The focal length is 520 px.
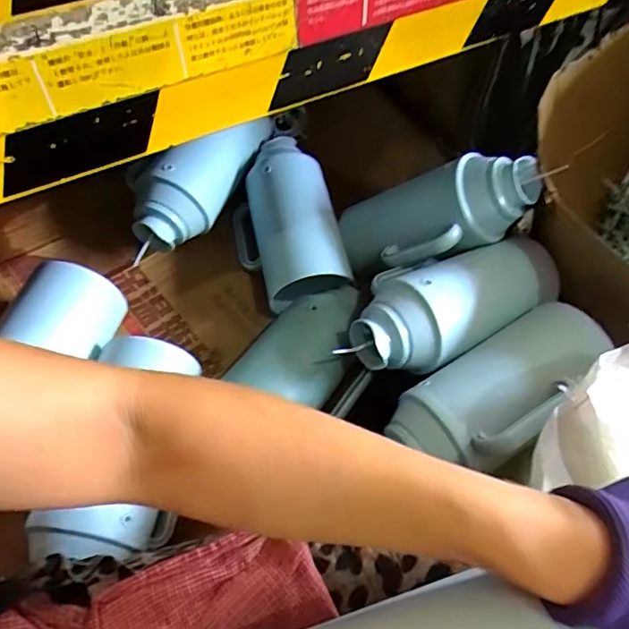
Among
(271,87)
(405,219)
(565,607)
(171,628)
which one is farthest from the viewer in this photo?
(405,219)

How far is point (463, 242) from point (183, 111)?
1.827 ft

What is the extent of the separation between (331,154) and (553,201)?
386mm

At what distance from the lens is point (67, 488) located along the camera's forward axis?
10.33 inches

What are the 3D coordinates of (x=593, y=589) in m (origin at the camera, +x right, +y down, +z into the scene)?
(0.123, 0.121, 0.228)

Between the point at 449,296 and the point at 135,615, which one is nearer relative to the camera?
the point at 135,615

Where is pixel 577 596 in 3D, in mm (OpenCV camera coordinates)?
(117, 126, 231)

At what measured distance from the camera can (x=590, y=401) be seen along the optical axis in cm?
48.4

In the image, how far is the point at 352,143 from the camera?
905mm

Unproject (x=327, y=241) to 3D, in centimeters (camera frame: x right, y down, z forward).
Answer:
(2.2, -12.3, 86.6)

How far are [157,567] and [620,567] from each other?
0.285 meters

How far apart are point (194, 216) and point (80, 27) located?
616mm

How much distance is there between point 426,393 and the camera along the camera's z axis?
2.262 feet

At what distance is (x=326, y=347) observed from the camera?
2.676ft

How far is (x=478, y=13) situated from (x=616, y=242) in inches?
32.77

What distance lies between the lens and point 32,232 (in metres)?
0.924

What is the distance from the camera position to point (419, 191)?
0.860 m

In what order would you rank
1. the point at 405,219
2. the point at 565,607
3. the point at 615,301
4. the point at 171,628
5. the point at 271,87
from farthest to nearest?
the point at 405,219
the point at 615,301
the point at 271,87
the point at 171,628
the point at 565,607

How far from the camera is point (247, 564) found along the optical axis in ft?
1.188

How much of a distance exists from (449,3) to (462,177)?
351 mm

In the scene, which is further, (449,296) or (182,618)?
(449,296)

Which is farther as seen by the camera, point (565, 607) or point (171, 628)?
point (171, 628)

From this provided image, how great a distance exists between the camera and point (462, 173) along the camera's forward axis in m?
0.809
